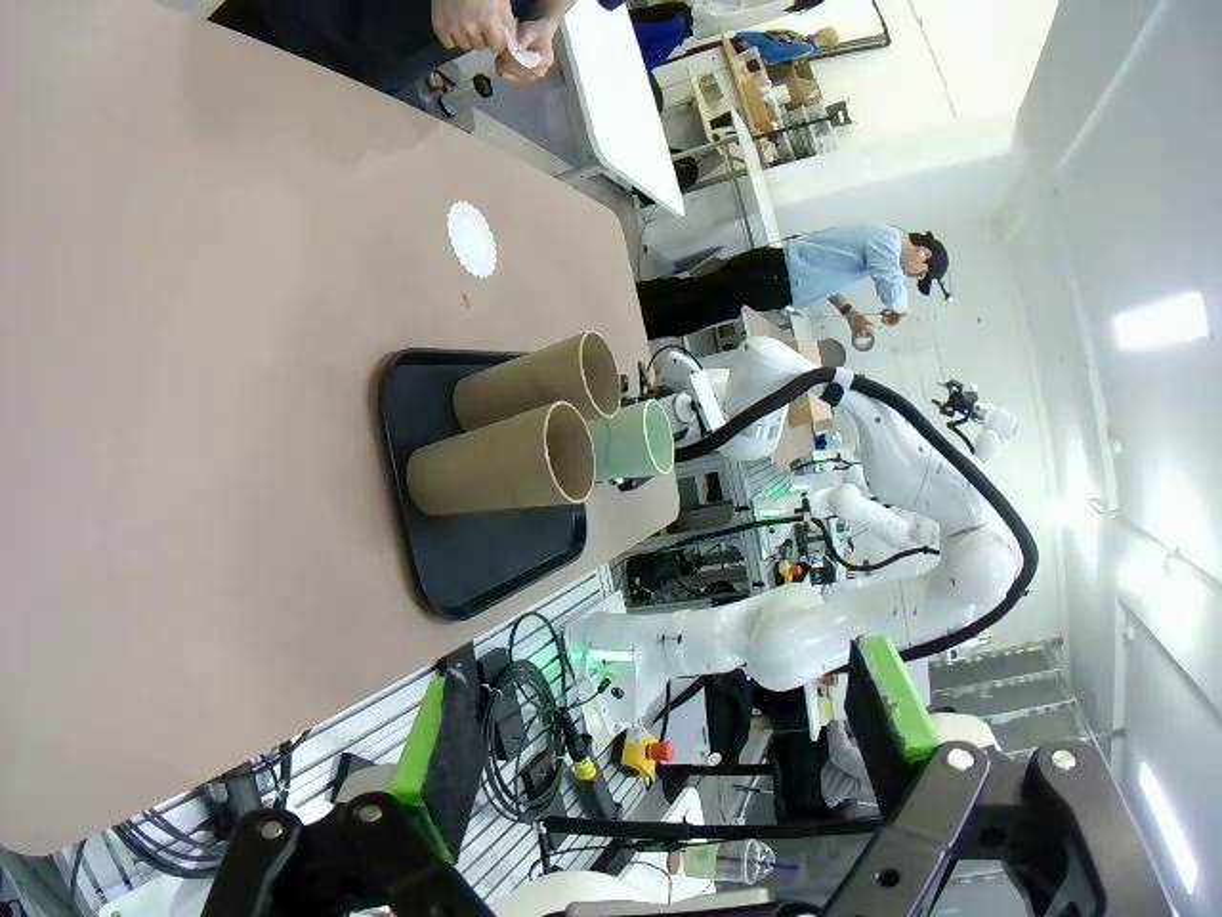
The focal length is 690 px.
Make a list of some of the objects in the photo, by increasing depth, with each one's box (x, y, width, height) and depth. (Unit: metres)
brown cardboard cup: [405, 401, 189, 115]; 0.543 m
brown cardboard cup: [454, 332, 167, 98]; 0.627 m
black plastic tray: [378, 350, 208, 269]; 0.671 m
light green cup: [588, 399, 86, 82]; 0.752 m
white paper doily: [447, 201, 49, 78]; 0.781 m
clear plastic cup: [682, 839, 93, 46]; 1.096 m
white table: [558, 0, 127, 216]; 1.373 m
cardboard box: [771, 426, 44, 44]; 2.891 m
white table: [729, 109, 54, 137]; 3.465 m
cardboard box: [768, 61, 55, 48]; 4.412 m

